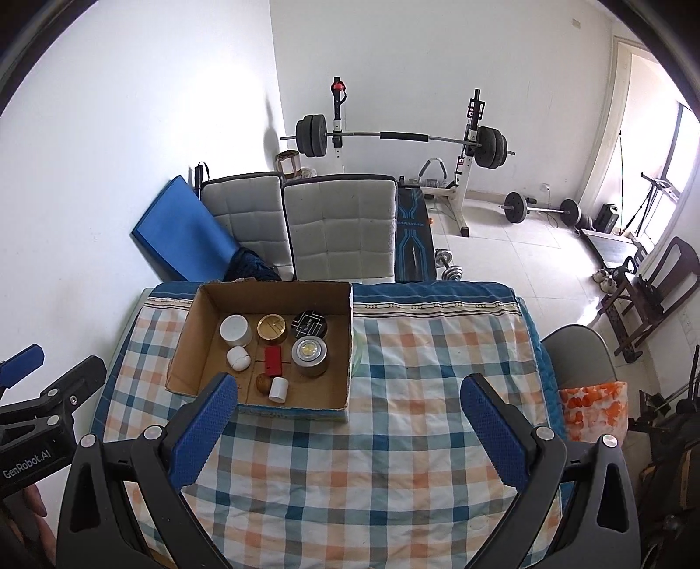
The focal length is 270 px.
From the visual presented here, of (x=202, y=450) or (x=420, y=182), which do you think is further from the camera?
(x=420, y=182)

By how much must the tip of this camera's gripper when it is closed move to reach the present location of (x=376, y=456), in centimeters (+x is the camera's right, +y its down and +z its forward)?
(4.8, 23.3, 27.2)

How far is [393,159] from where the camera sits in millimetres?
1973

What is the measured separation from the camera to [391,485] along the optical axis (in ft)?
1.201

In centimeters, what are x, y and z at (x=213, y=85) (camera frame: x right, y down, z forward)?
(-60.8, -96.6, 82.2)

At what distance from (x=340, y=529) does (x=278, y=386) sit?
0.923 feet

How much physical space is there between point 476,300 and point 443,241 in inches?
53.72

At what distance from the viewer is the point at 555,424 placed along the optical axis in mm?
375

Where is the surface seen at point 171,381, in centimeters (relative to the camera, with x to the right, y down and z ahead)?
(-31.5, 15.0, 39.3)

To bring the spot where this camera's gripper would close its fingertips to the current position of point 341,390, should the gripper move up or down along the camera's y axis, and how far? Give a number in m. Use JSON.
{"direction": "down", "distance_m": 0.135}

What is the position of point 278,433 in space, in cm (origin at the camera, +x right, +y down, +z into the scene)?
(-12.2, 24.1, 42.9)

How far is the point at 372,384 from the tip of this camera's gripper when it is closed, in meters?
0.383

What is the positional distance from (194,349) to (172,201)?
0.570 m

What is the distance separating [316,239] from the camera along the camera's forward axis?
934mm

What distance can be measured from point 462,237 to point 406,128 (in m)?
0.962

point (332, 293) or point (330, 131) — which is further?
point (330, 131)

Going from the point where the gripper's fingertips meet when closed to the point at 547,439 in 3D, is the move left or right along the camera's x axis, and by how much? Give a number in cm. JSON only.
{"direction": "right", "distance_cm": 6.3}

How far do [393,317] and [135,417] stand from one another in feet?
2.076

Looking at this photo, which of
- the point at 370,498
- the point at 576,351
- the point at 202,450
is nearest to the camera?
the point at 202,450

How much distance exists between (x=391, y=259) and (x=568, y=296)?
1520mm

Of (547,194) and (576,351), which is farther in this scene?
(547,194)

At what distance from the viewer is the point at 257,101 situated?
4.239ft

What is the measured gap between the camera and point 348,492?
36.1cm

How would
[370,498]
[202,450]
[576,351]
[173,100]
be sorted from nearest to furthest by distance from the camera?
[202,450]
[370,498]
[576,351]
[173,100]

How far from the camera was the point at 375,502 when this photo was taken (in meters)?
0.347

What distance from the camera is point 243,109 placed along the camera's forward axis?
1.160 metres

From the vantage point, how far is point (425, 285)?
2.034ft
